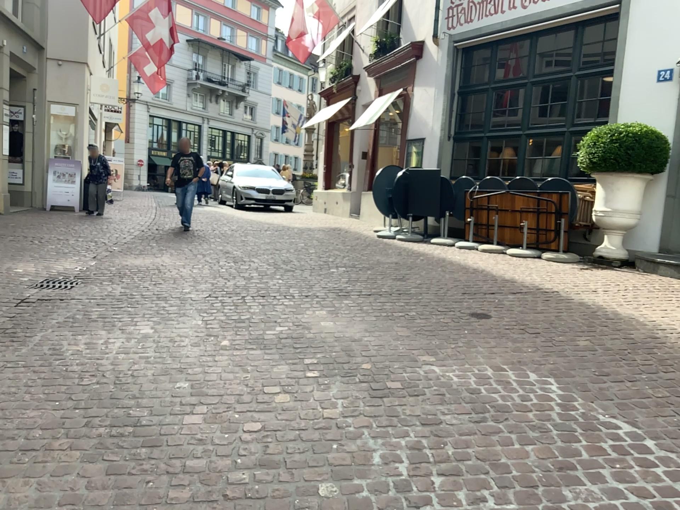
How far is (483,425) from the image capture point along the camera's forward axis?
2.73 meters

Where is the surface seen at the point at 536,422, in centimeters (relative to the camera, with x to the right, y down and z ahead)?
(98, 81, 276)

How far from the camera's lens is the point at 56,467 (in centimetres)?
234

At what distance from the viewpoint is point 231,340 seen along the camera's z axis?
12.8 feet

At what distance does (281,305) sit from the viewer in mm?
4801

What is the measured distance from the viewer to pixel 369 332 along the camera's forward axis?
414cm

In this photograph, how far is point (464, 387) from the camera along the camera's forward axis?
315 centimetres

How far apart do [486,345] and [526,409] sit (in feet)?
3.27

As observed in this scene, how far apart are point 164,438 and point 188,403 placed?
35 centimetres

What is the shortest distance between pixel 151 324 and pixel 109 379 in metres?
1.05

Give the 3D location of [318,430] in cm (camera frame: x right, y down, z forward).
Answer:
(-7, 82, 266)

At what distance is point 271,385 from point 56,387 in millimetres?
1155

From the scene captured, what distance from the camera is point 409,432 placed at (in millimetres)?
2648

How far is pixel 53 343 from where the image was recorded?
377cm

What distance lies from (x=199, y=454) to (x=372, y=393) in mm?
1006

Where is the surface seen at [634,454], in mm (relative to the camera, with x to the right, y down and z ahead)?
(1310, 868, 2484)

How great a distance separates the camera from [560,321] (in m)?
4.47
